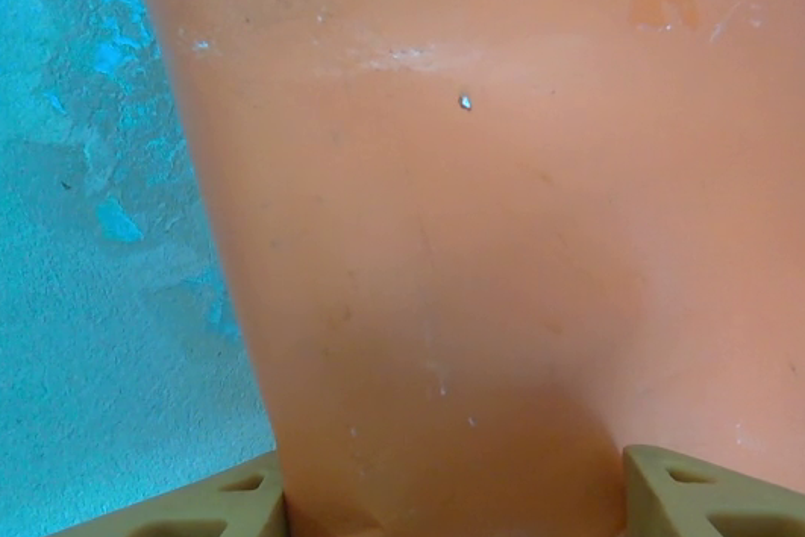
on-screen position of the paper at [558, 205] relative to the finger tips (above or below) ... Above.
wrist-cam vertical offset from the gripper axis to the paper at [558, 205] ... Up 4.1 cm.
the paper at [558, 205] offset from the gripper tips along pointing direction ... 1.2 cm.
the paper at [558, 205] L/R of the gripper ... Right.
